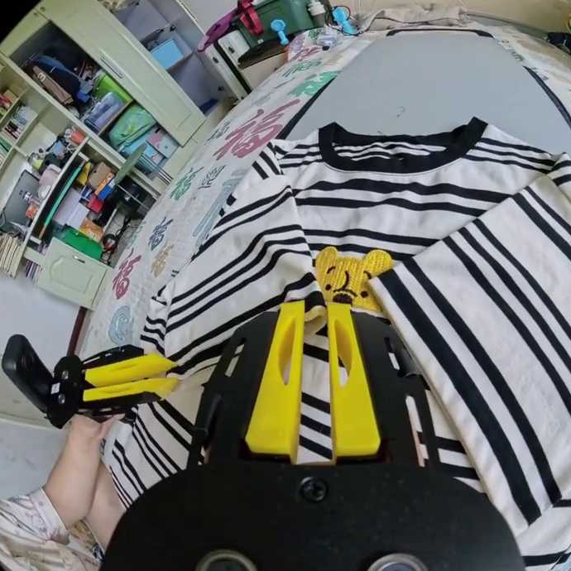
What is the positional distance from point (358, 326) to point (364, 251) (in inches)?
6.34

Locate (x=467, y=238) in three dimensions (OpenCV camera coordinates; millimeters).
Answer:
(174, -51, 183)

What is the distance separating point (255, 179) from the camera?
0.376m

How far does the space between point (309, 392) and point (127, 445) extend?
1.378ft

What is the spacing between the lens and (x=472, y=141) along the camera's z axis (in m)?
0.220

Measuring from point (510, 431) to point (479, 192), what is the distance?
0.247m

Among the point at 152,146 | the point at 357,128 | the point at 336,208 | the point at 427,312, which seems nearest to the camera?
the point at 427,312

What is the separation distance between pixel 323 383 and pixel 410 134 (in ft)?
1.226

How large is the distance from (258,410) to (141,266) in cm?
64.8

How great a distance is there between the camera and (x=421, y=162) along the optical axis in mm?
248

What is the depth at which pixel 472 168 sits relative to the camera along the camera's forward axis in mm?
212

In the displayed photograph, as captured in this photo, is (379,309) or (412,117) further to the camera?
(412,117)

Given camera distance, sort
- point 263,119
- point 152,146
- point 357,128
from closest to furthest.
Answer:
point 357,128 → point 263,119 → point 152,146

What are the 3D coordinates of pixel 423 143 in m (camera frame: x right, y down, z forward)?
(0.186, -0.209, 0.265)

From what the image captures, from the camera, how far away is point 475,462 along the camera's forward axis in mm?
108

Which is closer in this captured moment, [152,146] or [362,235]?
[362,235]

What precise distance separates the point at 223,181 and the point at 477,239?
1.688 feet

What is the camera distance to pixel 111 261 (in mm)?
2547

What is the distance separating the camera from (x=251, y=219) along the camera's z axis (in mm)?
351

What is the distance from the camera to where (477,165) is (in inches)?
8.22

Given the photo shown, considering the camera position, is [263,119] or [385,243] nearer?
[385,243]

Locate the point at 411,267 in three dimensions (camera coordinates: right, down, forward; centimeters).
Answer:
(11.9, -1.9, 20.2)

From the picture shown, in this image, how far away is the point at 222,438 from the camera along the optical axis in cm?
5.9
